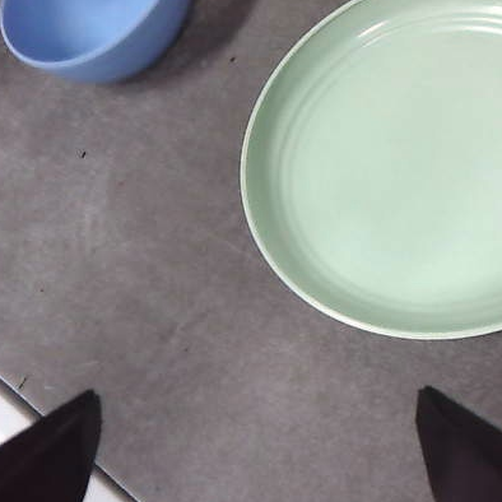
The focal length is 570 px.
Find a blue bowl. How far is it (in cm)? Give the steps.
Position in the image: (86, 23)
Endpoints: (0, 24), (180, 24)
Size in pixels = 180 − 0 = 180 px
Actual size ≈ 12.1 cm
Distance from the camera = focal length × actual size / size in pixels = 570 × 12.1 / 180 = 38.3 cm
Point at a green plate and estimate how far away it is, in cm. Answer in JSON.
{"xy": [447, 168], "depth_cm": 30.1}
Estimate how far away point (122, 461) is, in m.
0.319
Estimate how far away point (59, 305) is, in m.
0.368
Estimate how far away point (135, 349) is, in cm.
33.8
